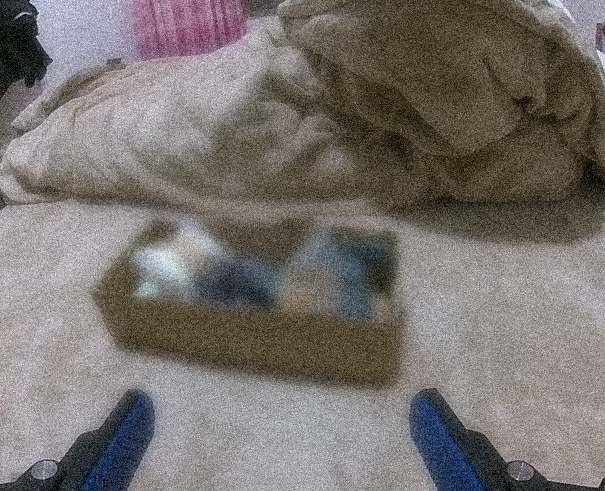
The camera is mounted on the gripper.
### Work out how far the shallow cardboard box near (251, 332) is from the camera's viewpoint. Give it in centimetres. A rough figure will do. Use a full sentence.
Relative to the camera, the shallow cardboard box near (251, 332) sits at a depth of 27 cm.

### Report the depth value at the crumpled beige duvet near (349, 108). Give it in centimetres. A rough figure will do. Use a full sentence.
The crumpled beige duvet near (349, 108) sits 49 cm from the camera.

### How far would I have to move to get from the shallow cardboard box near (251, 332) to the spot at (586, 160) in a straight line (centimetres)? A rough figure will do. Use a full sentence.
As the crow flies, the shallow cardboard box near (251, 332) to the spot at (586, 160) is 67 cm.

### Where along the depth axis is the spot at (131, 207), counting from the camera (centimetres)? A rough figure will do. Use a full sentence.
Seen from the camera, the spot at (131, 207) lies at a depth of 59 cm.

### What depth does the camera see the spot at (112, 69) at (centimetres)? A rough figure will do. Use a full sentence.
The z-distance from the camera to the spot at (112, 69) is 86 cm.

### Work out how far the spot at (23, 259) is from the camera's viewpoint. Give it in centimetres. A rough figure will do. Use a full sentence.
In this image, the depth of the spot at (23, 259) is roughly 49 cm.

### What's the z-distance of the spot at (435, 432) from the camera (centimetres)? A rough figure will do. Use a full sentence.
The camera sees the spot at (435, 432) at a depth of 9 cm.

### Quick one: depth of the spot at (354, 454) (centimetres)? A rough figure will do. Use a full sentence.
Along the camera's viewing axis, the spot at (354, 454) is 23 cm out.

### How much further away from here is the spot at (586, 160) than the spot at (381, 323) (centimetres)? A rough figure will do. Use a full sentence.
The spot at (586, 160) is more remote from the camera than the spot at (381, 323) by 31 cm.

